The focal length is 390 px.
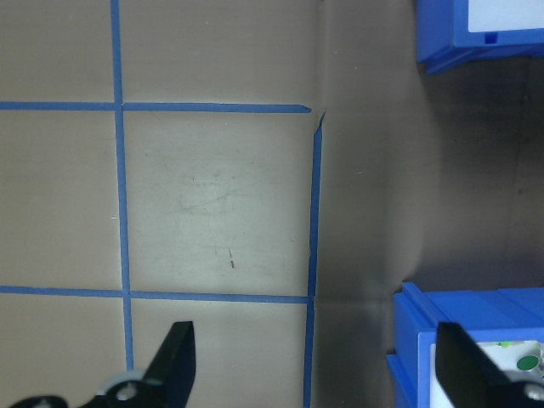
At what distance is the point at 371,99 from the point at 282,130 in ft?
0.360

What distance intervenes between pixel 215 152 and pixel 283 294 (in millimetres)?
198

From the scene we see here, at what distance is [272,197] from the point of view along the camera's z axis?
482mm

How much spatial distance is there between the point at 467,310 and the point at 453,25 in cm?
28.6

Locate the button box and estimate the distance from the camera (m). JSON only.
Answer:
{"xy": [426, 314], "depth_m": 0.409}

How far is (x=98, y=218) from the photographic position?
496 millimetres

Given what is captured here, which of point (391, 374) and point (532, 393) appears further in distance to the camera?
point (391, 374)

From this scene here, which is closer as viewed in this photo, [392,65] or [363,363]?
[392,65]

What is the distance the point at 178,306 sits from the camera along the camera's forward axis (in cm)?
51.0

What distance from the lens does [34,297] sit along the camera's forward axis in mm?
518

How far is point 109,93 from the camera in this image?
0.471m

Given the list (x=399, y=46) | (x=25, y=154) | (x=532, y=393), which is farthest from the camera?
(x=25, y=154)

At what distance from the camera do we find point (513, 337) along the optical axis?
1.178 feet

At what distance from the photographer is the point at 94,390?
1.759 feet

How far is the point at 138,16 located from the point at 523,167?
0.484 meters

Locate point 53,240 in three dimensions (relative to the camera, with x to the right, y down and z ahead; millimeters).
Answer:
(-285, 47, 504)

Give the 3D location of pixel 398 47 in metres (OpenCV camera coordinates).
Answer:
(0.140, -0.179, 0.448)

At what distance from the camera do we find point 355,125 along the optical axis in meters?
0.464
